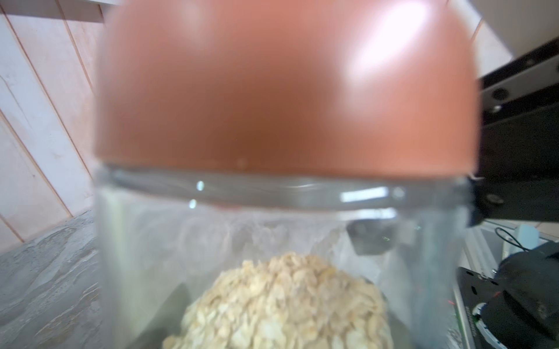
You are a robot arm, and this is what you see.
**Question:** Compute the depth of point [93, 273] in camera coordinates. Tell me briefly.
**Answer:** Estimated at 31.5 centimeters.

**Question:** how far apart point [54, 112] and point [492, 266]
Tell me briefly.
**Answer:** It comes to 87.3 centimeters.

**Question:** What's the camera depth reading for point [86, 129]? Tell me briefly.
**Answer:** The camera is 41.0 centimeters from point [86, 129].

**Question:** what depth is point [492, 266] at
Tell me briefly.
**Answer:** 37.3 centimeters.

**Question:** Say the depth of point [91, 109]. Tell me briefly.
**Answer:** The camera is 40.9 centimeters from point [91, 109].

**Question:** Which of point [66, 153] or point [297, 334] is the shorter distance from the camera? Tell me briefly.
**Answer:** Point [297, 334] is the nearer one.

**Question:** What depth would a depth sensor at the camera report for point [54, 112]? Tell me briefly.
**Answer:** The camera is 36.4 centimeters from point [54, 112].

